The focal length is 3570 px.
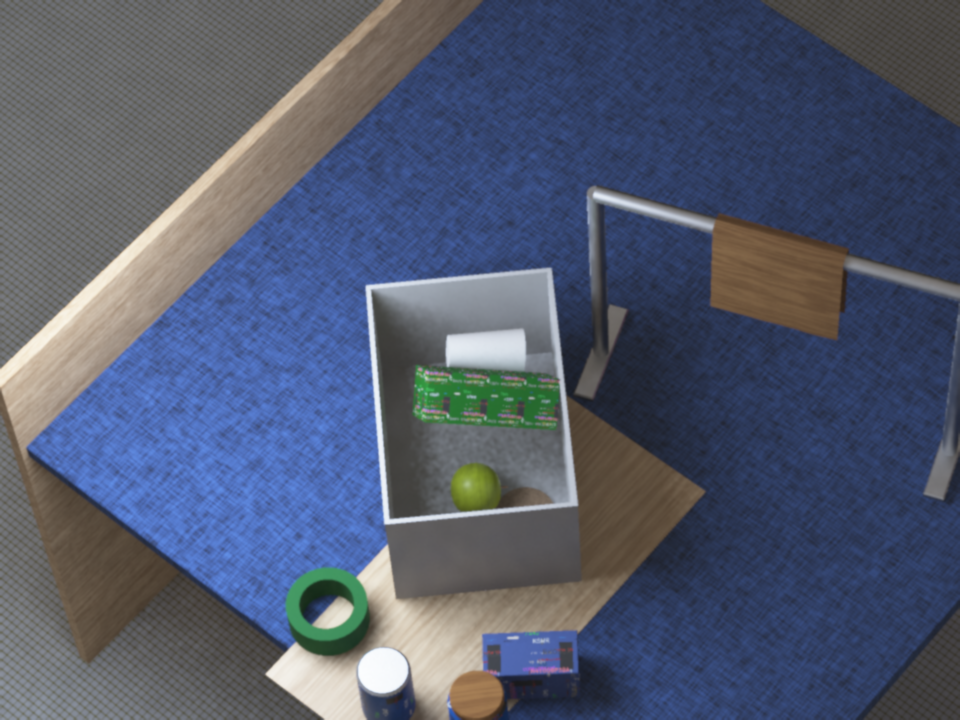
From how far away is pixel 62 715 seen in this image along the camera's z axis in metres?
5.67

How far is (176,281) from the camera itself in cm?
521.1

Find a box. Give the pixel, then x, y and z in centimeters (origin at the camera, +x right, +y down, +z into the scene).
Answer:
(486, 397), at (0.9, 5.1, 486.7)

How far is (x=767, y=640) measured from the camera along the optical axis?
4913 millimetres

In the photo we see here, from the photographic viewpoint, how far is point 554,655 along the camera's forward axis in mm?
4832

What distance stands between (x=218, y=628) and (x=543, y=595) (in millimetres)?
931

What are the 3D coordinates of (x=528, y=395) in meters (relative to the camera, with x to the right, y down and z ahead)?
(0.066, 0.049, 4.878)

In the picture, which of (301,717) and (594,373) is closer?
(594,373)

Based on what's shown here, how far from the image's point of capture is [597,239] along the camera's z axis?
4877 millimetres

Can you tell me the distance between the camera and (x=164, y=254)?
5.13 m

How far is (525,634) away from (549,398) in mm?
324

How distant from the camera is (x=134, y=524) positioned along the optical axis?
5054mm

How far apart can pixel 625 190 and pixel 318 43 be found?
3.863ft

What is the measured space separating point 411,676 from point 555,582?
0.28 metres

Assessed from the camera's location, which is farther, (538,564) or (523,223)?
(523,223)

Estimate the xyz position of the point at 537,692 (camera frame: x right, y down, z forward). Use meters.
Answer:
(0.078, 0.453, 4.866)

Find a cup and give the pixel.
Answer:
(487, 350)

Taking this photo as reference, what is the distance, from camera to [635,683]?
4.89 meters
